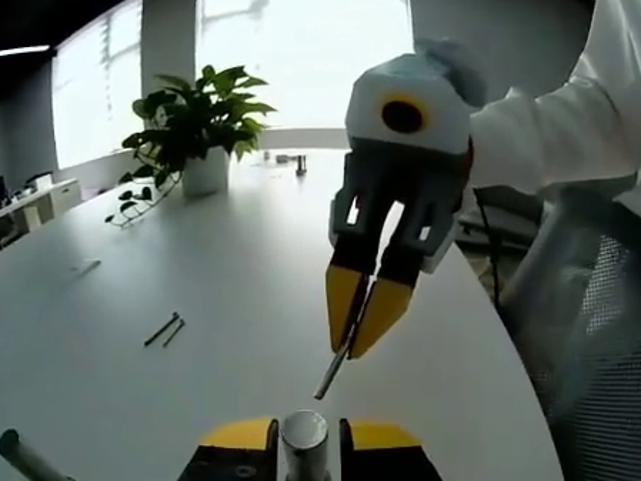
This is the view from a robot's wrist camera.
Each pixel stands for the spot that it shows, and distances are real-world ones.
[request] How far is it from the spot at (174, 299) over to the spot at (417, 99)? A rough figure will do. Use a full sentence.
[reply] The straight-line distance between the spot at (174, 299) and the spot at (417, 99) is 12 inches.
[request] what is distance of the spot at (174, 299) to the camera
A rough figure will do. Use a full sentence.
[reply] Looking through the camera, the spot at (174, 299) is about 12 inches away.
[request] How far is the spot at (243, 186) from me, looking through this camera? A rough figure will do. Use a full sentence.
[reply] The spot at (243, 186) is at a depth of 33 inches.
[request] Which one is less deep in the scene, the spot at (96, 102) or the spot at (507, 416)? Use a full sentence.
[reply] Measured from the camera, the closer of the spot at (96, 102) and the spot at (507, 416) is the spot at (507, 416).
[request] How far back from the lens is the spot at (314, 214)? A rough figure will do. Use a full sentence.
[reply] The spot at (314, 214) appears at a camera distance of 22 inches.
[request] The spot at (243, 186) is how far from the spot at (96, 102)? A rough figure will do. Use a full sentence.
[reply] Measured in 3D, the distance from the spot at (96, 102) to the spot at (243, 186) is 126 inches.
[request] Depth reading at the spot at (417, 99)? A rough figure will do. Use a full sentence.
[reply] The estimated depth of the spot at (417, 99) from the camera is 6 inches.
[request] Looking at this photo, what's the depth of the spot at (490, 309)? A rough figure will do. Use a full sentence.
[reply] The spot at (490, 309) is at a depth of 11 inches.
